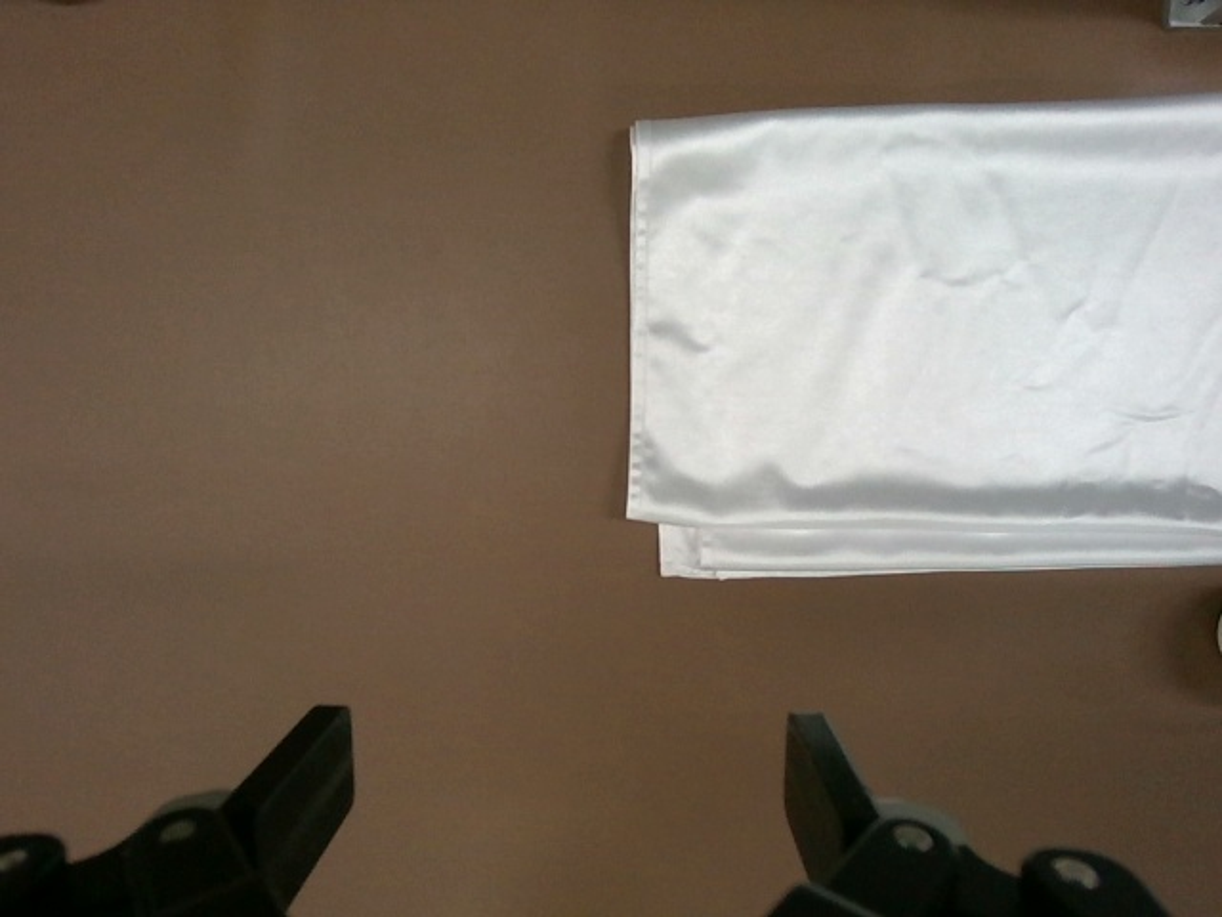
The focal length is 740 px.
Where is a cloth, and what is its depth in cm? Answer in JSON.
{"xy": [927, 325], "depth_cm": 57.5}
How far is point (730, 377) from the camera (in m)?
0.58
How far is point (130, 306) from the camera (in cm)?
60.2
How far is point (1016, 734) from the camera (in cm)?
59.4
